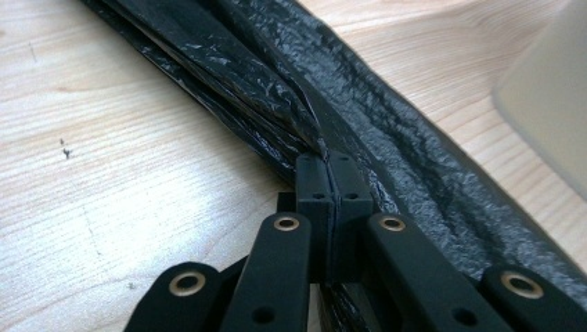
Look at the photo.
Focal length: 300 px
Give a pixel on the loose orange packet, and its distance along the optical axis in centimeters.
Loose orange packet not visible
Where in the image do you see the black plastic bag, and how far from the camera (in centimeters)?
277,104, 11.7 centimeters
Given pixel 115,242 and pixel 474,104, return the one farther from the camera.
pixel 474,104
